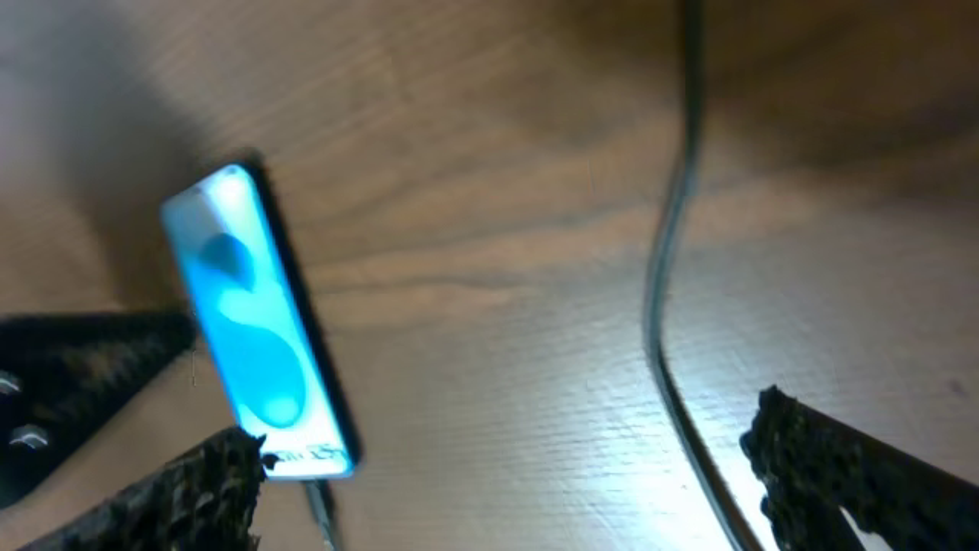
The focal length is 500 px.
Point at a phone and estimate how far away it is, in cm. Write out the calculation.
Location: (222, 222)
Endpoints: (206, 178), (314, 479)
Size in the image = sqrt((314 - 206)^2 + (479 - 178)^2) = 320 px
Real size: about 15.6 cm
Distance from the camera = focal length * real size / size in the image = 500 * 15.6 / 320 = 24.4 cm
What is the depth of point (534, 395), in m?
0.196
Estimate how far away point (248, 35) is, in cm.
22.0
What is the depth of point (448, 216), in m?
0.196
